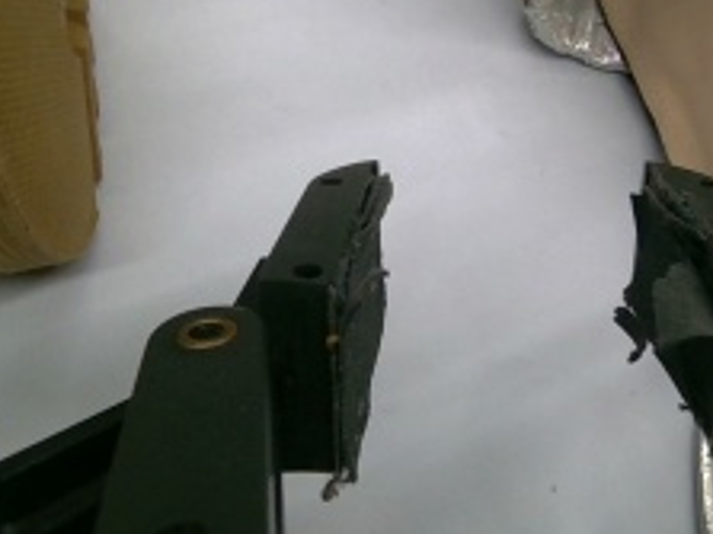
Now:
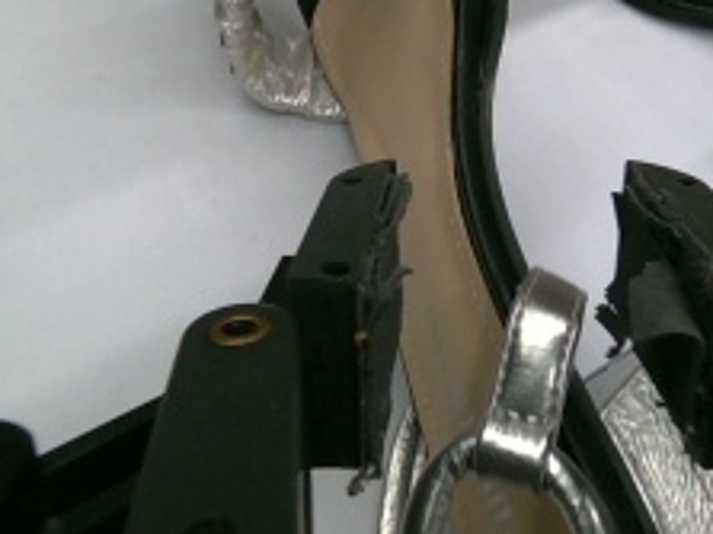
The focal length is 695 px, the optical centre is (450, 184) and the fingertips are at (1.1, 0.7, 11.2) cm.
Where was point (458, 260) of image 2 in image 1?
out of view
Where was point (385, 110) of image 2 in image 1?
[691, 54]
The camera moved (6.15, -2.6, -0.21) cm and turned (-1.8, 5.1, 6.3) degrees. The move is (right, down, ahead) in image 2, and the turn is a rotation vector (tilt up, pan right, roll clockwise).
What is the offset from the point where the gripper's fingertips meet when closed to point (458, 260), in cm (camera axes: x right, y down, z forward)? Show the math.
Match in image 1: out of view, so can't triangulate
Estimated depth ≈ 14.7 cm
Right of the camera = (x - centre x) · depth / focal length = (458 - 450) · 14.7 / 695 = 0.2 cm
Down from the camera = (y - centre y) · depth / focal length = (260 - 184) · 14.7 / 695 = 1.6 cm
From the fingertips = (right, down, depth) - fingertips = (0.2, 1.6, 14.7) - (1.1, 0.7, 11.2) = (-0.9, 0.9, 3.5) cm
Between the fingers? no
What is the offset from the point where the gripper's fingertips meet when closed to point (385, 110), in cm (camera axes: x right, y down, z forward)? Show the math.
Match in image 1: (691, 54)
Lens distortion: small
Corrected for the turn = (691, 54) rotated by (1.8, -5.1, -6.3) degrees = (609, 13)
Parallax in x = 609 - 385 = 224 px
Pixels from centre = 609 - 450 = 159 px
Depth = (focal length · move right - pixels from centre · move ahead) / parallax = (695 · 6.15 - 159 · (-0.21)) / 224 = (4274.25 - (-33.39)) / 224 = 4307.64 / 224 = 19.2 cm
Right of the camera = (x - centre x) · depth / focal length = (385 - 450) · 19.2 / 695 = -1.8 cm
Down from the camera = (y - centre y) · depth / focal length = (110 - 184) · 19.2 / 695 = -2.0 cm
From the fingertips = (right, down, depth) - fingertips = (-1.8, -2.0, 19.2) - (1.1, 0.7, 11.2) = (-2.9, -2.7, 8.0) cm
Between the fingers? no
